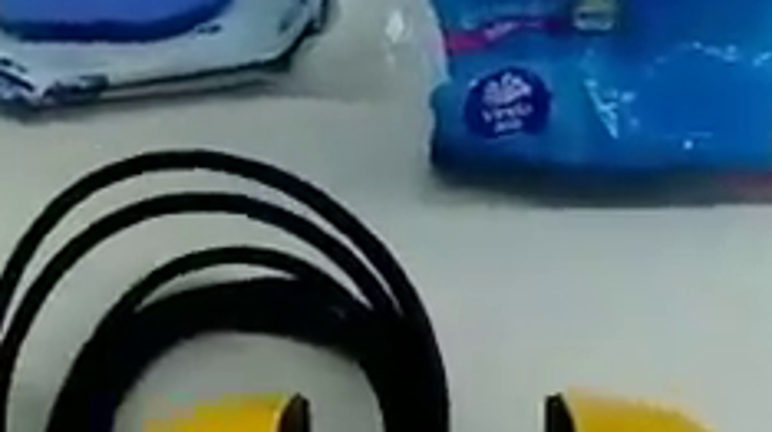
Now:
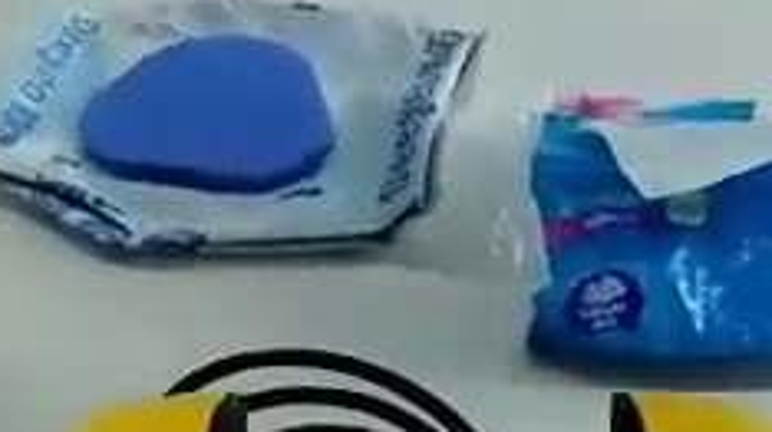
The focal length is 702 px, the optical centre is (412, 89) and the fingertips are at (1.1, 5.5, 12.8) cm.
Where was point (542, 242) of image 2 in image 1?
[441, 47]
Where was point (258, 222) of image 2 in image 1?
[159, 60]
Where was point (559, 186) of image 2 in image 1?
out of view
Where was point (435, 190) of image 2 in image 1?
[332, 10]
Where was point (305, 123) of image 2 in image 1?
out of view
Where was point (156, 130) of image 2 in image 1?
out of view
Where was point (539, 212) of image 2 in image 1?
[437, 21]
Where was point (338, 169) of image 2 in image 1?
[240, 9]
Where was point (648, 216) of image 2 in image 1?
[554, 22]
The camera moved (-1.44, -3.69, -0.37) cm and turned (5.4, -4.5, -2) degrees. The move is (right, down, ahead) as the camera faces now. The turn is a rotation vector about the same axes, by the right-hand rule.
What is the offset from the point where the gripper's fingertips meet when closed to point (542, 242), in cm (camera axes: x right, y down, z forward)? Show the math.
Same point in image 1: (441, 47)
Lens distortion: small
Corrected for the turn = (441, 47) rotated by (-5.4, 4.5, 2) degrees = (497, 115)
Disparity in y = 115 − 242 = -127 px
Pixels from centre = 115 − 89 = 26 px
Depth = (focal length × move down − pixels from centre × move ahead) / disparity = (702 × (-3.69) − 26 × (-0.37)) / (-127) = (-2590.38 − (-9.62)) / (-127) = -2580.76 / (-127) = 20.3 cm
Right of the camera ≈ 3.9 cm
Down from the camera ≈ 4.6 cm
Offset = (right, down, depth) − fingertips = (3.9, 4.6, 20.3) − (1.1, 5.5, 12.8) = (2.8, -0.9, 7.5) cm
Between the fingers? no
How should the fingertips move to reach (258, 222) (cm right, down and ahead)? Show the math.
Same point in image 1: (159, 60)
Lens distortion: small
Corrected for the turn = (159, 60) rotated by (-5.4, 4.5, 2) degrees = (220, 118)
Disparity in y = 118 − 222 = -104 px
Pixels from centre = 118 − 89 = 29 px
Depth = (focal length × move down − pixels from centre × move ahead) / disparity = (702 × (-3.69) − 29 × (-0.37)) / (-104) = (-2590.38 − (-10.73)) / (-104) = -2579.65 / (-104) = 24.8 cm
Right of the camera ≈ -5.6 cm
Down from the camera ≈ 4.9 cm
Offset = (right, down, depth) − fingertips = (-5.6, 4.9, 24.8) − (1.1, 5.5, 12.8) = (-6.7, -0.6, 12.0) cm
Between the fingers? no
